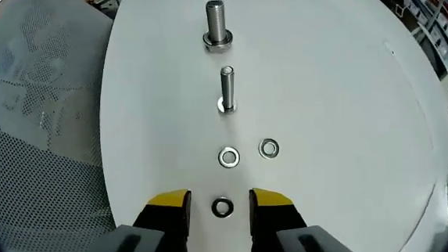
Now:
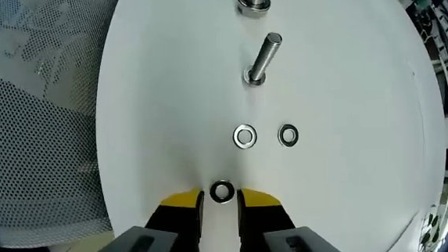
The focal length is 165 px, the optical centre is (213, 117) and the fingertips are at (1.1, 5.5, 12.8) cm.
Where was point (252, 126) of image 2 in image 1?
[234, 147]
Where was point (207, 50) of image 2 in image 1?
[184, 90]
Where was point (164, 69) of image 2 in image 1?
[152, 113]
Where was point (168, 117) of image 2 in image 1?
[161, 152]
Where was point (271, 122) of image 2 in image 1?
[251, 140]
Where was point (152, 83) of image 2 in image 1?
[144, 127]
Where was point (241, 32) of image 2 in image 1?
[211, 68]
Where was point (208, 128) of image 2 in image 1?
[196, 156]
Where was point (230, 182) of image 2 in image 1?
[228, 199]
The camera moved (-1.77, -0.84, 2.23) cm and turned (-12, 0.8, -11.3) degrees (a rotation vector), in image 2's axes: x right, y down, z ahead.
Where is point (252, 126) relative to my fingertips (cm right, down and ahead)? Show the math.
Match in image 1: (234, 147)
Lens distortion: small
Corrected for the turn = (234, 147) rotated by (12, -0.8, 11.3) degrees = (229, 116)
Shift in x = 229 - 252 = -23 px
Pixels from centre = 229 - 213 = 16 px
Depth = (focal length * move right - pixels from centre * move ahead) / shift = (165 * (-1.77) - 16 * 2.23) / (-23) = (-292.05 - 35.68) / (-23) = -327.73 / (-23) = 14.2 cm
Right of the camera = (x - centre x) * depth / focal length = (252 - 213) * 14.2 / 165 = 3.4 cm
Down from the camera = (y - centre y) * depth / focal length = (126 - 117) * 14.2 / 165 = 0.8 cm
Offset = (right, down, depth) - fingertips = (3.4, 0.8, 14.2) - (1.1, 5.5, 12.8) = (2.3, -4.7, 1.4) cm
If I closed now, would that point be between the fingertips? no
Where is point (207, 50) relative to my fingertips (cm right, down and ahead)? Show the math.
Match in image 1: (184, 90)
Lens distortion: small
Corrected for the turn = (184, 90) rotated by (12, -0.8, 11.3) degrees = (190, 47)
Shift in x = 190 - 207 = -17 px
Pixels from centre = 190 - 213 = -23 px
Depth = (focal length * move right - pixels from centre * move ahead) / shift = (165 * (-1.77) - (-23) * 2.23) / (-17) = (-292.05 - (-51.29)) / (-17) = -240.76 / (-17) = 14.2 cm
Right of the camera: about -0.5 cm
Down from the camera: about -6.1 cm
Offset = (right, down, depth) - fingertips = (-0.5, -6.1, 14.2) - (1.1, 5.5, 12.8) = (-1.6, -11.6, 1.4) cm
If I closed now, would that point be between the fingertips? no
